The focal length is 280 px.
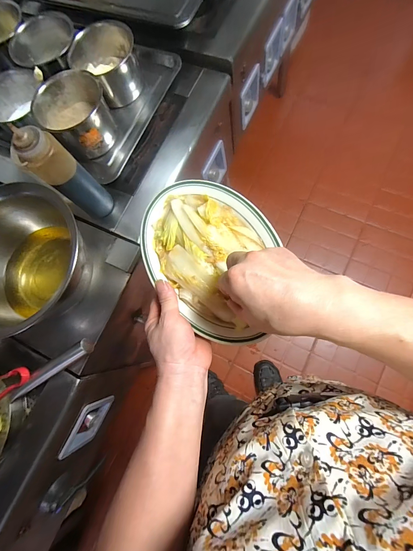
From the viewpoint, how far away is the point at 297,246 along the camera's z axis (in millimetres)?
1390

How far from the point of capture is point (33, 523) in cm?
70.2

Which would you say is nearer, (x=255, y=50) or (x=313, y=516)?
(x=313, y=516)

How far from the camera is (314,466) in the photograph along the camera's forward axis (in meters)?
0.230

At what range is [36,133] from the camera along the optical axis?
1.506 ft

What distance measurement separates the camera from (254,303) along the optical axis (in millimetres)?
260

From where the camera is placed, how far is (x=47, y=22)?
0.683 m

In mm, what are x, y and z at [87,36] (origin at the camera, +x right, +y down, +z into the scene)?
(-276, -555, 644)

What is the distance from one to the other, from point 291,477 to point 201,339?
17.1 cm

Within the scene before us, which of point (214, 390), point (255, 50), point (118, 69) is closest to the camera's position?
point (118, 69)

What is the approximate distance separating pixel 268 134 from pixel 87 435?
5.210 feet

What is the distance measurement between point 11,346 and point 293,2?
1368 mm

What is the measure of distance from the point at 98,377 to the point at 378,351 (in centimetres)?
64.0

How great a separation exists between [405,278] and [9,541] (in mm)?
1588

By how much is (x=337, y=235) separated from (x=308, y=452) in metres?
1.293

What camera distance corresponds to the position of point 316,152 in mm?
1445

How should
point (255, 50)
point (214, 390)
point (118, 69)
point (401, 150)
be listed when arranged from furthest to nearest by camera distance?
1. point (401, 150)
2. point (214, 390)
3. point (255, 50)
4. point (118, 69)

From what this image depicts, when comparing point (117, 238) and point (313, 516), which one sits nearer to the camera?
point (313, 516)

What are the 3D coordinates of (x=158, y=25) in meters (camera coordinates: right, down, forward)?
(-0.132, -0.686, 0.762)

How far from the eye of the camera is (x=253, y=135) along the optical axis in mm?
1542

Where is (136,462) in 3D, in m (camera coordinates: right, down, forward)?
(-0.076, 0.203, 0.301)

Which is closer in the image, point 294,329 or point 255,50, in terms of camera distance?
point 294,329

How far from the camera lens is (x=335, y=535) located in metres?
0.175
